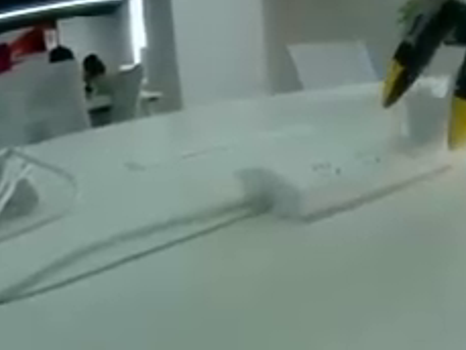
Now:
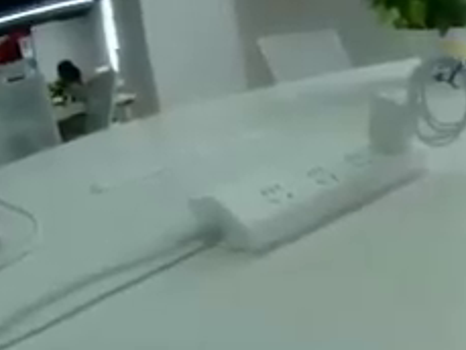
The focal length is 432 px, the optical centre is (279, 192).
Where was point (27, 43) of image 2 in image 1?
[52, 36]
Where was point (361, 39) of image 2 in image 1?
[387, 55]
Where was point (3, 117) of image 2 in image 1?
[24, 104]
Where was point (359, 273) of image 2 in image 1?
[402, 239]
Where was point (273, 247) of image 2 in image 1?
[318, 216]
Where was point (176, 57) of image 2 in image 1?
[203, 60]
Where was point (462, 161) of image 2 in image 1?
out of view
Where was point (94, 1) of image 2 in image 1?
out of view
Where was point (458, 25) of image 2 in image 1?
out of view
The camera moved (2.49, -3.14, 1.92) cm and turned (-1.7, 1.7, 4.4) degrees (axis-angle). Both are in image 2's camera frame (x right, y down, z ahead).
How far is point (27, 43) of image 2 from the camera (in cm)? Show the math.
Match in image 1: (52, 36)
Lens distortion: too large to triangulate
Estimated depth ≈ 391.8 cm
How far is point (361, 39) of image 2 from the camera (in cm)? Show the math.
Match in image 1: (387, 55)
Lens distortion: too large to triangulate
Estimated depth ≈ 276.3 cm
